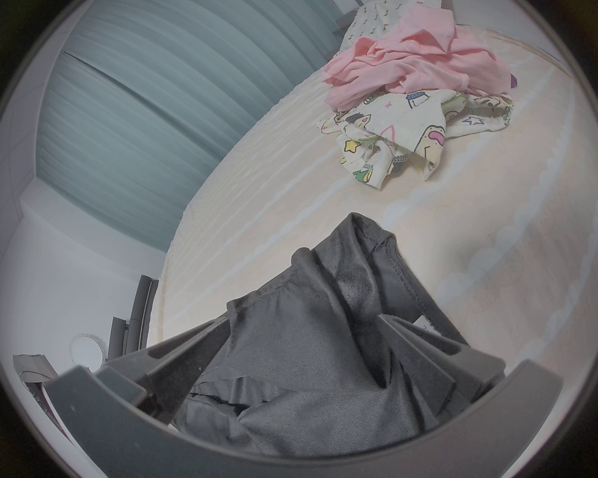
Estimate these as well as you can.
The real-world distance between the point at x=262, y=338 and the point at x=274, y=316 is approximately 3 cm.
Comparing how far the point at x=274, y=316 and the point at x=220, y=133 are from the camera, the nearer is the point at x=274, y=316.
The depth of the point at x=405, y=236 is 12 cm.
